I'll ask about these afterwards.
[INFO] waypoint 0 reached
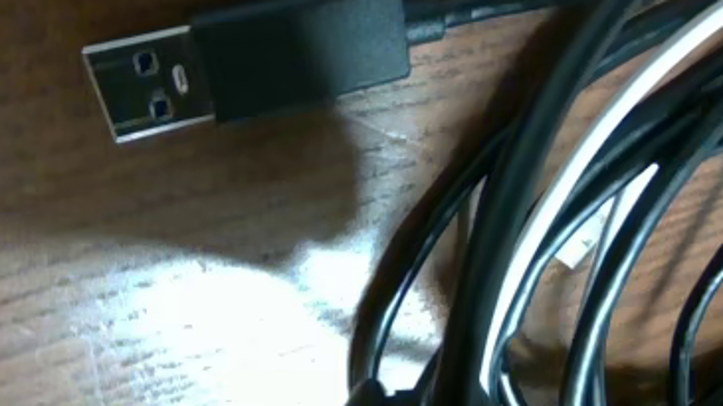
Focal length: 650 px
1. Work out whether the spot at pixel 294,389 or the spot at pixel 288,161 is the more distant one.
spot at pixel 294,389
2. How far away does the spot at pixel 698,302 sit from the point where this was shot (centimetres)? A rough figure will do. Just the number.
14
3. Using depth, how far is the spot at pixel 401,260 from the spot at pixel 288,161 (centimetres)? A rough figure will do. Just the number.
3
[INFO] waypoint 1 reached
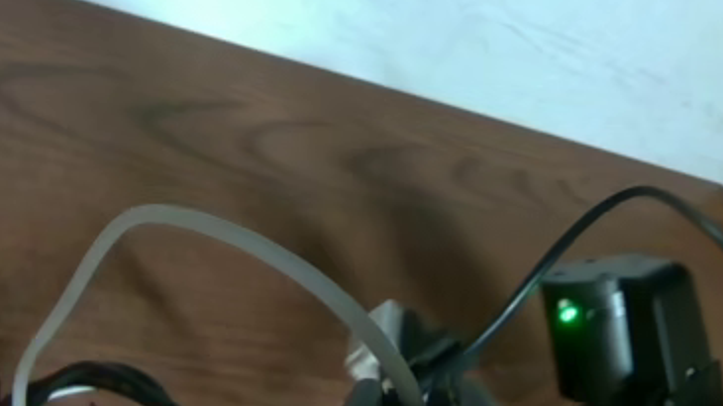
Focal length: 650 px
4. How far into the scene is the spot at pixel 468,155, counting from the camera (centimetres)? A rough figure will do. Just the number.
74
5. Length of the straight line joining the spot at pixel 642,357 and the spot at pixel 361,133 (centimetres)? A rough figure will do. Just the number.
45
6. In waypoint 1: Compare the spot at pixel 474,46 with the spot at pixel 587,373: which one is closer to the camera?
spot at pixel 587,373
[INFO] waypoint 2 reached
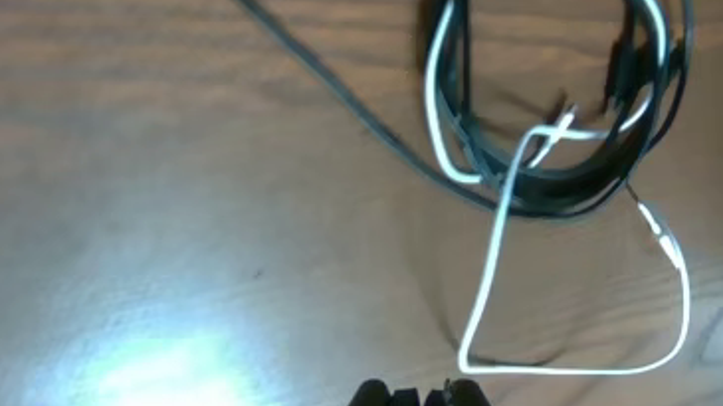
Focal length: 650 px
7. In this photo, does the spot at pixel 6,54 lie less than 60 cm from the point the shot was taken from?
Yes.
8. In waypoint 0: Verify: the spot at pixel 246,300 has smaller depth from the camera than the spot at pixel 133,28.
No.
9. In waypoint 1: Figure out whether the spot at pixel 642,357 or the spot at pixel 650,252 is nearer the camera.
spot at pixel 642,357
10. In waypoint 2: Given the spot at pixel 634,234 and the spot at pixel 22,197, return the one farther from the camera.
spot at pixel 634,234
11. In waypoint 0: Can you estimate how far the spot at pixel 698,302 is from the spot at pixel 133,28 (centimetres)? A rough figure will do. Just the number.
12
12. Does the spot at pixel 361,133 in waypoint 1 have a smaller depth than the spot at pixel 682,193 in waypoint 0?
No.
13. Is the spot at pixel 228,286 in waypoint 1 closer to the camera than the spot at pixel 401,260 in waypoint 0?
No.
